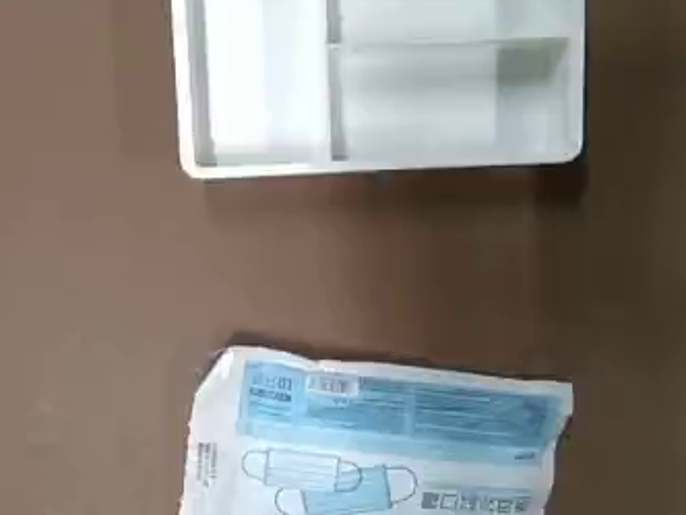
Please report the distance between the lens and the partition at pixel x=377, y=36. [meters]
0.507 m.
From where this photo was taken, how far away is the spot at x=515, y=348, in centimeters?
Roughly 52.9 cm from the viewpoint.
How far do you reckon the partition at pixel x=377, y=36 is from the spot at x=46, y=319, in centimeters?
Roughly 27.3 cm.
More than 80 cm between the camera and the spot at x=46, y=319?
no
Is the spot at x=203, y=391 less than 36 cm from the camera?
no
